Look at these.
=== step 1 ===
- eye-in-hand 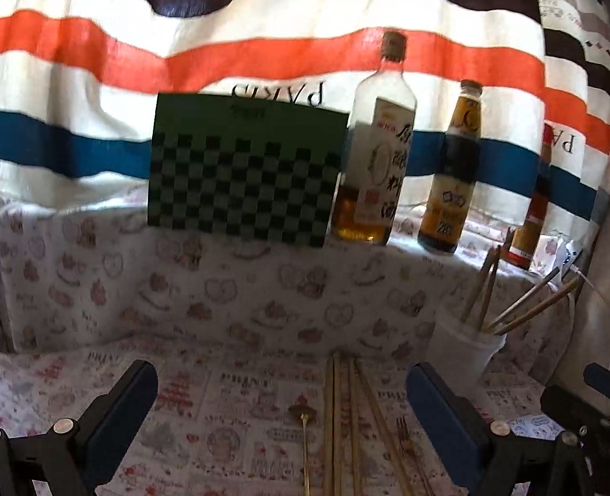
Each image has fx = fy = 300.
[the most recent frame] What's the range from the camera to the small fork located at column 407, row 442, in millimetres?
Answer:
233 mm
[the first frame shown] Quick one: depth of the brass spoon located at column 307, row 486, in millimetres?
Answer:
171 mm
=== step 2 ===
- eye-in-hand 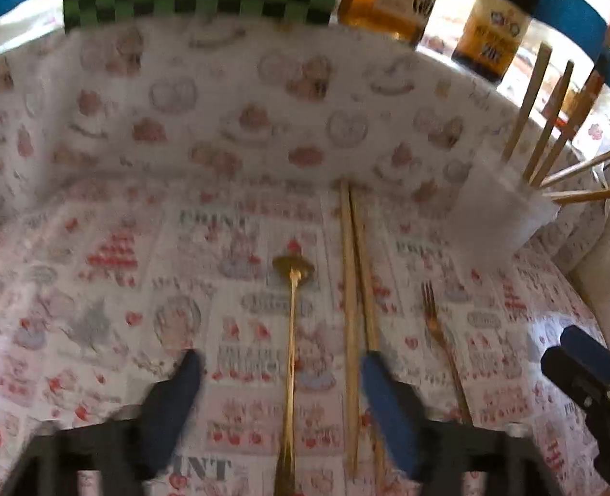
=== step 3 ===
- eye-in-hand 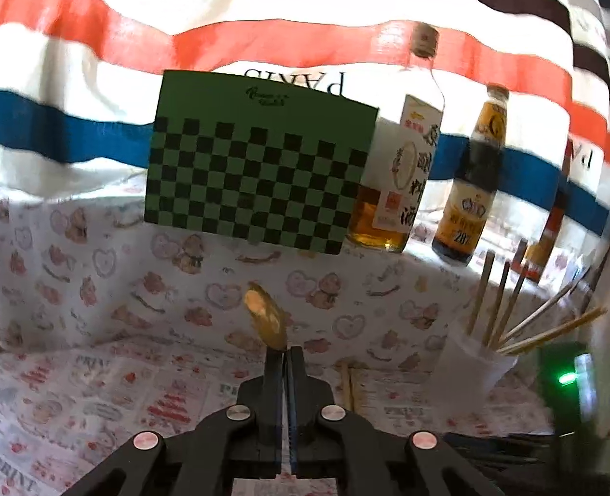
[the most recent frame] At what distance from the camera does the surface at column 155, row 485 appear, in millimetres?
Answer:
44 mm
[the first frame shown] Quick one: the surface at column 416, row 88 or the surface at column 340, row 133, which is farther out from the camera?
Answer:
The surface at column 416, row 88
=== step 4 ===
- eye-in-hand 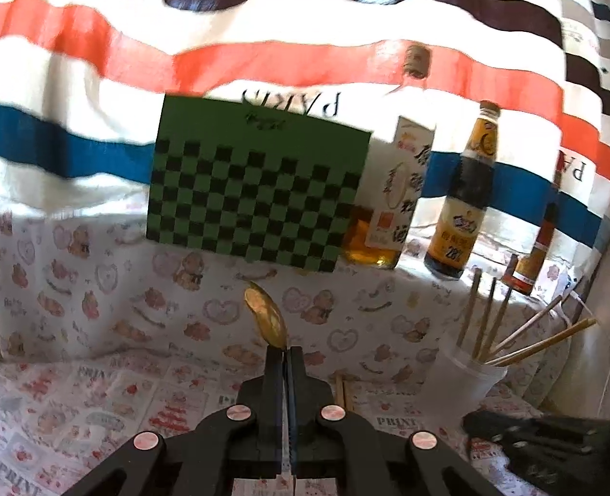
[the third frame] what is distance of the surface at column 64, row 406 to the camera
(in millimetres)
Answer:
173 mm
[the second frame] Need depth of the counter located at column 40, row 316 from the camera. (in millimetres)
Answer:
126 mm
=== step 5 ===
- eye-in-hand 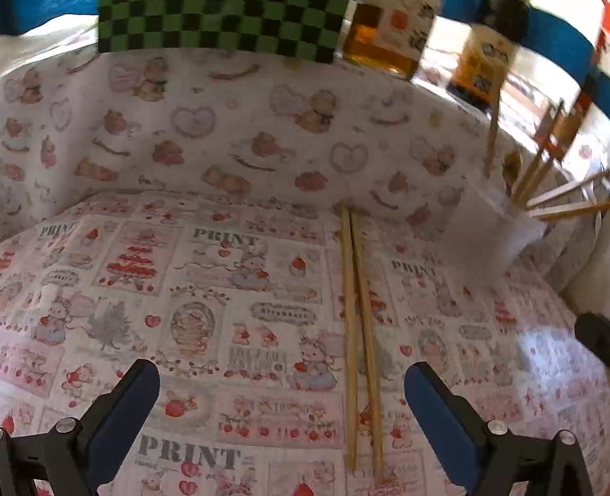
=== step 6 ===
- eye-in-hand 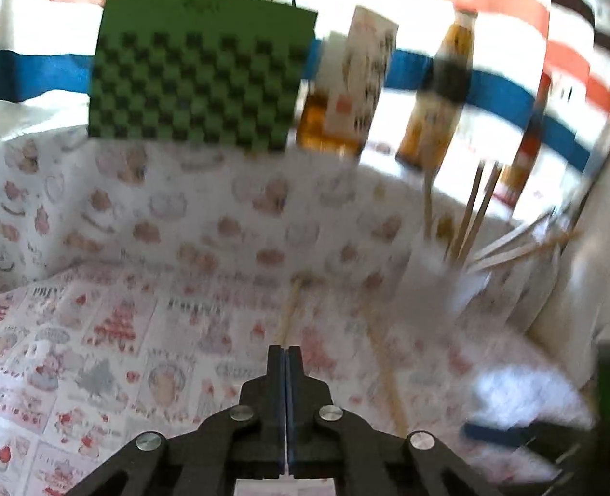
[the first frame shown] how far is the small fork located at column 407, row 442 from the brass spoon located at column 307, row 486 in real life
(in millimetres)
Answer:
118 mm
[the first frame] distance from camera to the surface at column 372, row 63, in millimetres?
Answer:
305 mm
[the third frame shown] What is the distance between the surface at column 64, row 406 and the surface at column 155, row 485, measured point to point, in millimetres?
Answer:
242 mm
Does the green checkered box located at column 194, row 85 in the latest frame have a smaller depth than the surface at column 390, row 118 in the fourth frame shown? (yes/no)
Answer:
Yes
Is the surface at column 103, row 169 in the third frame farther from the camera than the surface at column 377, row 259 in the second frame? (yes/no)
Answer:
Yes
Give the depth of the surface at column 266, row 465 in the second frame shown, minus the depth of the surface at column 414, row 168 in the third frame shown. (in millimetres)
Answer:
-161 mm
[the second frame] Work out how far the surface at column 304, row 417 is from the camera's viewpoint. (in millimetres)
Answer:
135 mm
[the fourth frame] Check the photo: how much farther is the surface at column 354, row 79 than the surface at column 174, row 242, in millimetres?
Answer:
64 mm
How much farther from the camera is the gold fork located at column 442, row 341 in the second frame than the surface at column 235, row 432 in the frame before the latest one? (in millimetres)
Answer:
59 mm
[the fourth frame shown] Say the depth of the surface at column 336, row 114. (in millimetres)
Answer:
321 mm
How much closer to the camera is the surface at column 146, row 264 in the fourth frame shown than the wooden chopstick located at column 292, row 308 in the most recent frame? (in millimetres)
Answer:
41 mm
